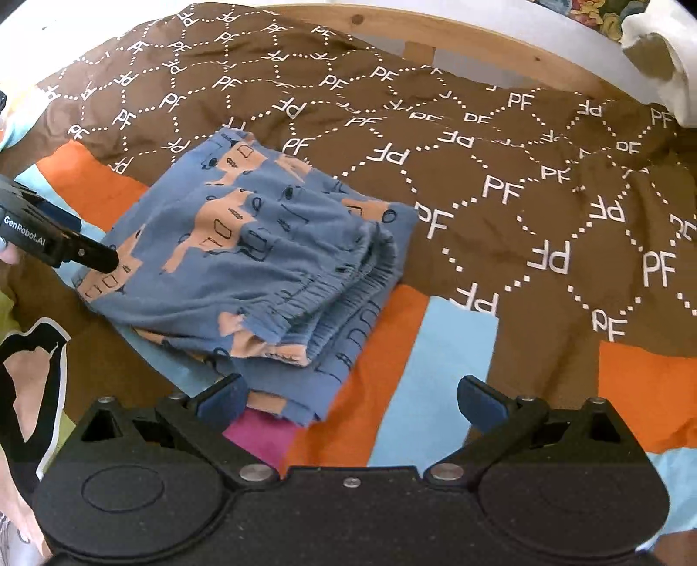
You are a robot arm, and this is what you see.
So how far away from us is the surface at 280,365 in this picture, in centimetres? 15.2 centimetres.
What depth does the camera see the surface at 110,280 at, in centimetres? 18.1 centimetres.
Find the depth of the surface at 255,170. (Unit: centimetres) 24.2 centimetres.
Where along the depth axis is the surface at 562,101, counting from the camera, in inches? 11.1 inches.
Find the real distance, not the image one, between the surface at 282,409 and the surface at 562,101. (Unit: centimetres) 43.7 centimetres.
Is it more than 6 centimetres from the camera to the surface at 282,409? Yes.
